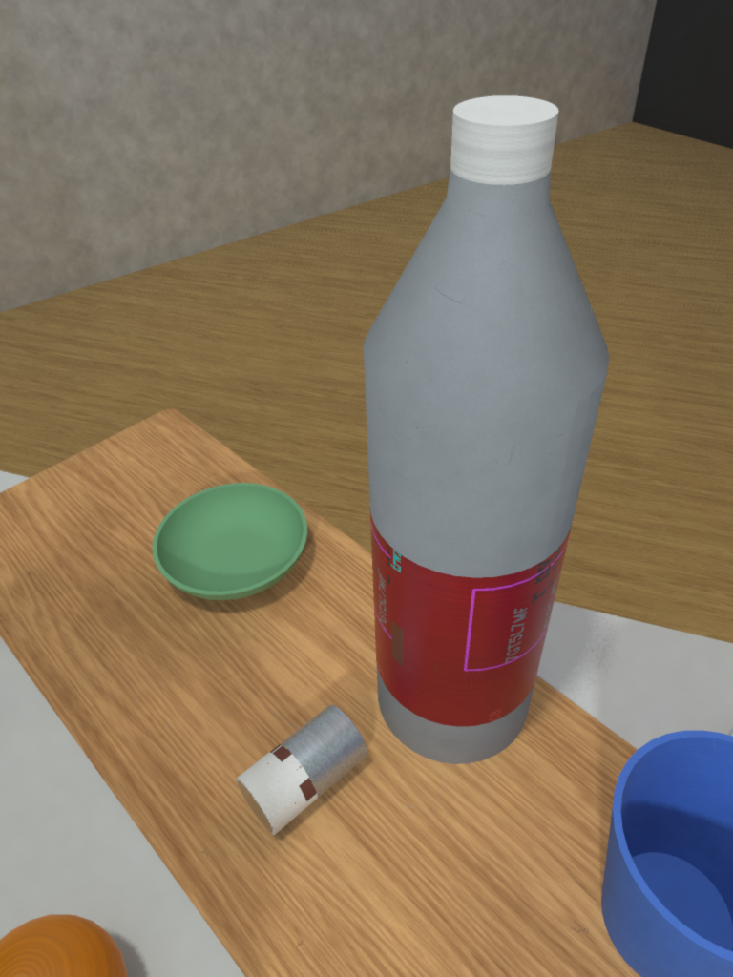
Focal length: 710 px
In camera coordinates, the surface at 367,640 has a depth of 0.443 meters.
The estimated depth of the bottle at 477,440 from the camera is 0.232 meters.
Measured in 3D, the distance from the bowl at 230,541 to the bottle at 477,440 is 0.309 meters.
The range from the camera to the bowl at 230,541 is 0.505 meters.
The surface at 367,640 and the battery at 302,768 are 0.107 meters apart.
The battery at 302,768 has a depth from the camera of 0.351 meters.
In this image, the depth of the surface at 398,680 is roughly 0.353 meters.
